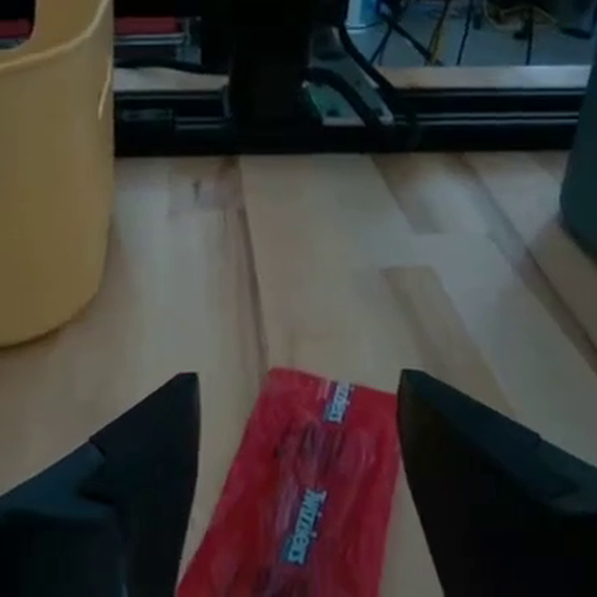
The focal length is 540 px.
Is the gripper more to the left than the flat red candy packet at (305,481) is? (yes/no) yes
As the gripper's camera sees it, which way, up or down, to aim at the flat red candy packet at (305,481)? down
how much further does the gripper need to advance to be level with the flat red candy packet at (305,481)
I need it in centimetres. 5.5 cm
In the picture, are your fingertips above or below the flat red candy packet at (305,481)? above
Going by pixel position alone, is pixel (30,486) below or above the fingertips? below
